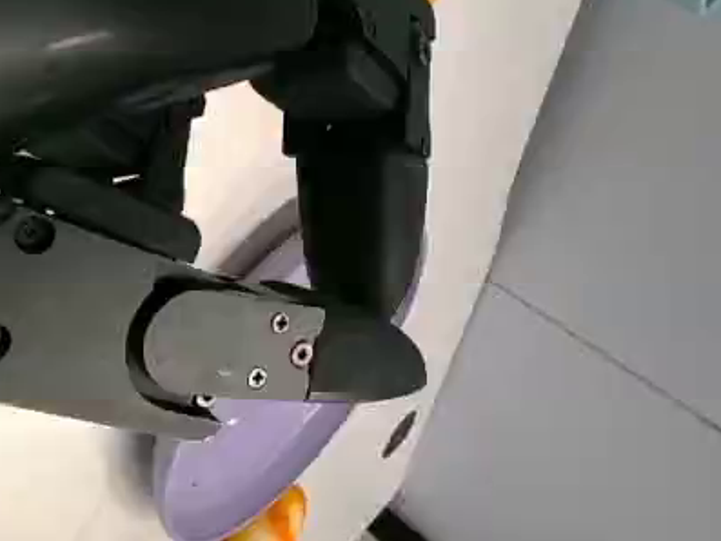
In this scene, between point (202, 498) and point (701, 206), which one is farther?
point (701, 206)

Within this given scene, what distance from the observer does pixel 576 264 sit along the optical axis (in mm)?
579

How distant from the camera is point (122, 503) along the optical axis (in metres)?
0.33

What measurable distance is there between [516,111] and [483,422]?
1.088 ft

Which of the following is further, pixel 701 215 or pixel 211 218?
pixel 701 215

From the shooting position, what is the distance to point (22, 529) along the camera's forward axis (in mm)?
273

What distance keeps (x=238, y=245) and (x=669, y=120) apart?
1.135ft

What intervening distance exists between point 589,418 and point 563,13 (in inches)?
13.54

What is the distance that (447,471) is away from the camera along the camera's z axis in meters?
0.76

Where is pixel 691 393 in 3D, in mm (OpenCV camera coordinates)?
(252, 94, 563)

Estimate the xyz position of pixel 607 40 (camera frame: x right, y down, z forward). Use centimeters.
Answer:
(17.3, -16.2, 49.9)

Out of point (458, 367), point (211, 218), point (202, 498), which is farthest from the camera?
point (458, 367)

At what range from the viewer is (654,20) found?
0.47m

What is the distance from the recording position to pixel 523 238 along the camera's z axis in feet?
1.97

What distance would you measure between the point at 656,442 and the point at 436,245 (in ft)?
0.87

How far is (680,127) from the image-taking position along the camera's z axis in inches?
19.33

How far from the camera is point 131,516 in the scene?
343mm

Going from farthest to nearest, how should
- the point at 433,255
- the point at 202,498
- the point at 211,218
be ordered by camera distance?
1. the point at 433,255
2. the point at 202,498
3. the point at 211,218

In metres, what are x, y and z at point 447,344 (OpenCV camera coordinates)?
(0.079, 0.067, 0.671)

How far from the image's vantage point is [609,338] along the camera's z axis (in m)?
0.59

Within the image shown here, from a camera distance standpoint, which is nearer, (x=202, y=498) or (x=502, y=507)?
(x=202, y=498)

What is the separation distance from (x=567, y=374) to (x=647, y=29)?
0.953ft

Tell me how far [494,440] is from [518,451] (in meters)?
0.02
